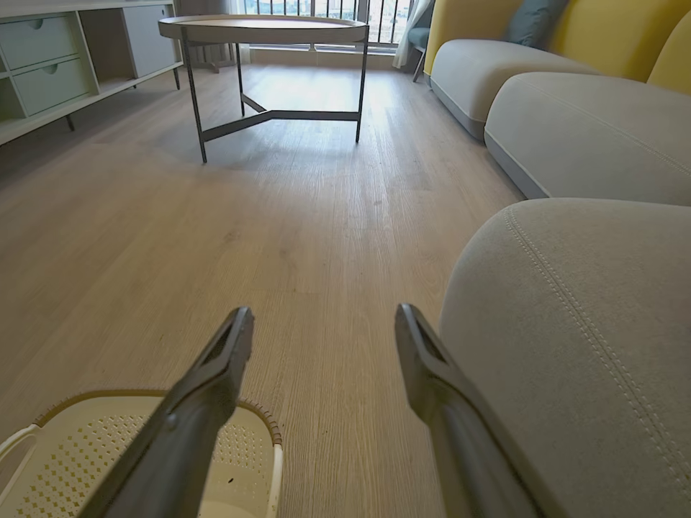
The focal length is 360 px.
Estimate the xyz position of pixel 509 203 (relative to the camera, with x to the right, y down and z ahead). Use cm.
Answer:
(52.6, -17.9, 118.0)

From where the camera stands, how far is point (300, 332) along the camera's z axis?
70.2cm

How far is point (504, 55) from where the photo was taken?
1.62 meters

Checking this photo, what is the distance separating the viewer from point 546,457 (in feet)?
0.94

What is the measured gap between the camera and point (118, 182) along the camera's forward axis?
3.898 feet

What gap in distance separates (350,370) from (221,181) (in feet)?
2.87

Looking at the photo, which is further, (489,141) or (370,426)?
(489,141)

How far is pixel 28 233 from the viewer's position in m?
0.93

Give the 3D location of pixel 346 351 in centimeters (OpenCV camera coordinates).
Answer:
(0.1, 17.5, 66.9)

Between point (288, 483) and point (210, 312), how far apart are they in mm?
380

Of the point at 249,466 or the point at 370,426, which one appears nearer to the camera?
the point at 249,466

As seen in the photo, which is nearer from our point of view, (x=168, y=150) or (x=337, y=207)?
(x=337, y=207)

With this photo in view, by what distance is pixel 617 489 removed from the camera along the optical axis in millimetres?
223

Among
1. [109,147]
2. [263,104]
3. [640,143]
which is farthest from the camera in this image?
[263,104]

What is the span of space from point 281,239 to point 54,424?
0.66 metres

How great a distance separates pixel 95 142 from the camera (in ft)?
4.86

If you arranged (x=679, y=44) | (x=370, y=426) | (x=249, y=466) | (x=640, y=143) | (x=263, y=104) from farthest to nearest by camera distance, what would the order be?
(x=263, y=104), (x=679, y=44), (x=640, y=143), (x=370, y=426), (x=249, y=466)

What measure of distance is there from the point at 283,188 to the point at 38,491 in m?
0.99

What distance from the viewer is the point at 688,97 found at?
0.96 m

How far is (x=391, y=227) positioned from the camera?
3.400ft

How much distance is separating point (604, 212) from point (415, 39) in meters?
2.85

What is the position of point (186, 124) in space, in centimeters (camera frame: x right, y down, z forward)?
(-79.2, -67.4, 171.0)

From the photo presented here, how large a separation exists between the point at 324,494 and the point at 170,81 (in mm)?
2826
